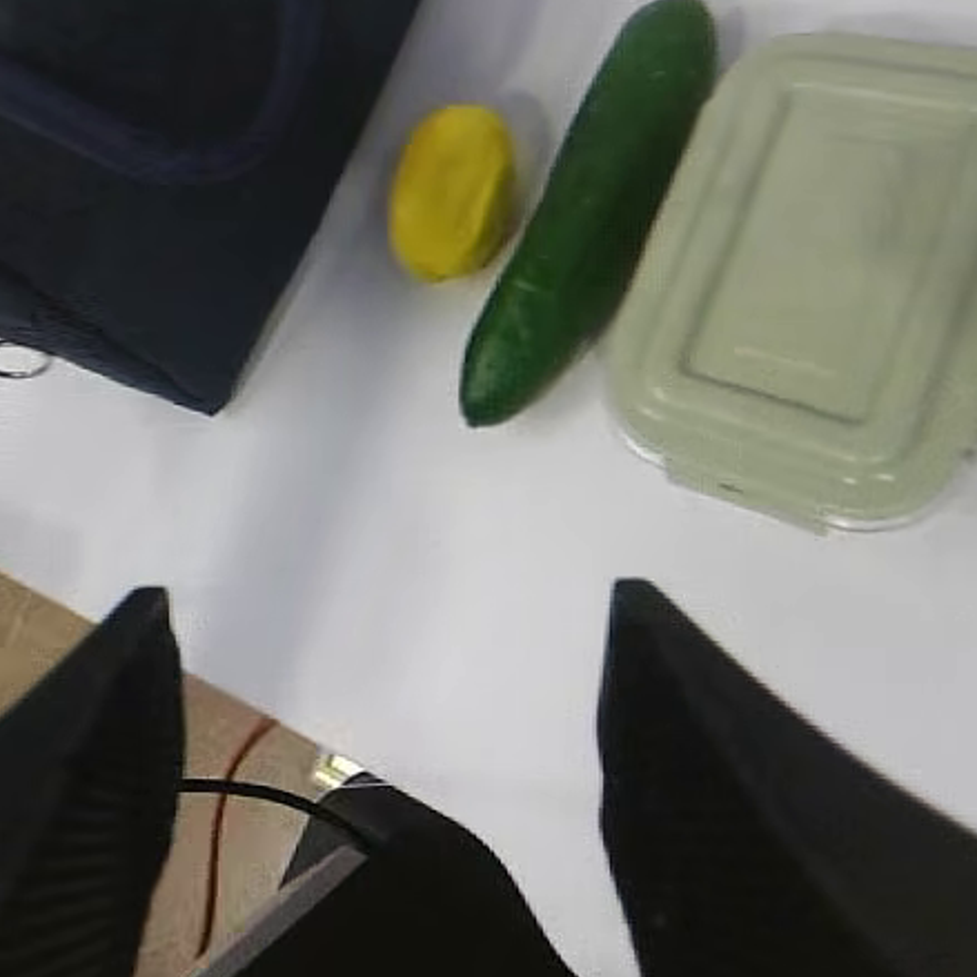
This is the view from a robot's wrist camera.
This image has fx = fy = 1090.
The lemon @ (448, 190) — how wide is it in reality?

approx. 4.9 cm

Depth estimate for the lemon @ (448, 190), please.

approx. 39.9 cm

